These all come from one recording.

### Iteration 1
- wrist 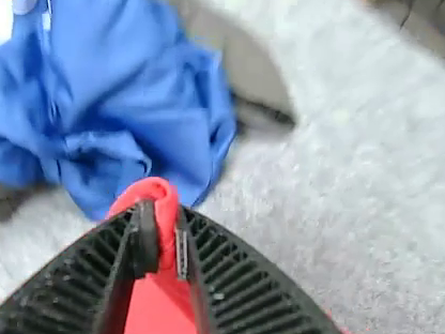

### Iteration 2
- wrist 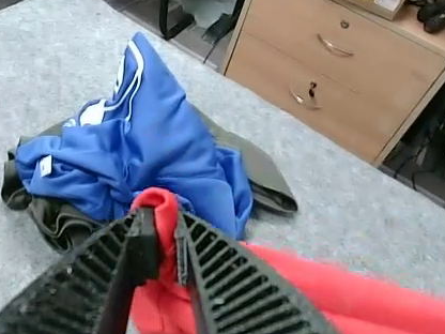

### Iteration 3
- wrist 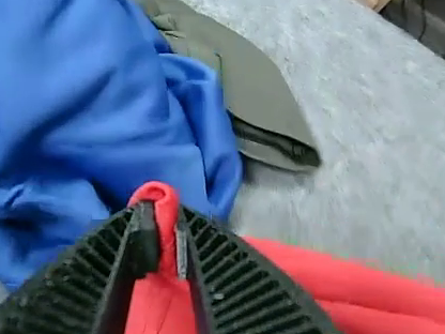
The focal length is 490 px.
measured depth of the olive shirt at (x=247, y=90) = 26.6 cm
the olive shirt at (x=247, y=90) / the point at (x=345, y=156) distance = 7.3 cm
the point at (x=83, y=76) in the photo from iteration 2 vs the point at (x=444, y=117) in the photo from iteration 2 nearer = the point at (x=83, y=76) in the photo from iteration 2
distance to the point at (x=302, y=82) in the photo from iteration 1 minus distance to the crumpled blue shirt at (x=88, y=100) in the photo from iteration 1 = 11.7 cm
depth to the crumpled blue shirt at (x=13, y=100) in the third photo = 18.0 cm
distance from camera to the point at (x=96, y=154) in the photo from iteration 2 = 41.3 cm
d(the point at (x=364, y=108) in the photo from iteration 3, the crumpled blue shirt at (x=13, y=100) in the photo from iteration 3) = 21.0 cm
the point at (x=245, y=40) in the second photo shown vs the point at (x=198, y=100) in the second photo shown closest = the point at (x=198, y=100) in the second photo shown
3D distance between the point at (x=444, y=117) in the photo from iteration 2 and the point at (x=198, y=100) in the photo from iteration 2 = 99.0 cm
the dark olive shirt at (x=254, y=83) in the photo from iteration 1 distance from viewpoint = 37.1 cm
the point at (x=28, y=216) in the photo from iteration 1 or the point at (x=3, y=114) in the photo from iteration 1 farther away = the point at (x=28, y=216) in the photo from iteration 1
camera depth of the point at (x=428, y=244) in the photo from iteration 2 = 52.5 cm
